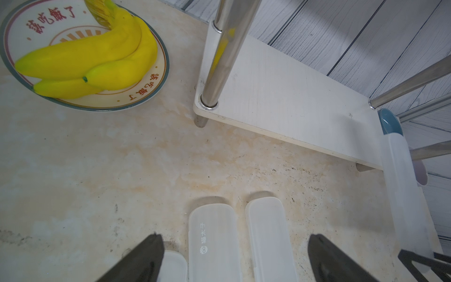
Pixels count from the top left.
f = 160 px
Prompt: Left or right: where is the round printed plate at 44,22 relative to the jaws?
a) right
b) left
Response: b

Prompt: how far forward along the gripper's axis is the round printed plate at 44,22 relative to the finger tips
a) 7.2cm
b) 12.6cm
c) 22.0cm
Response: c

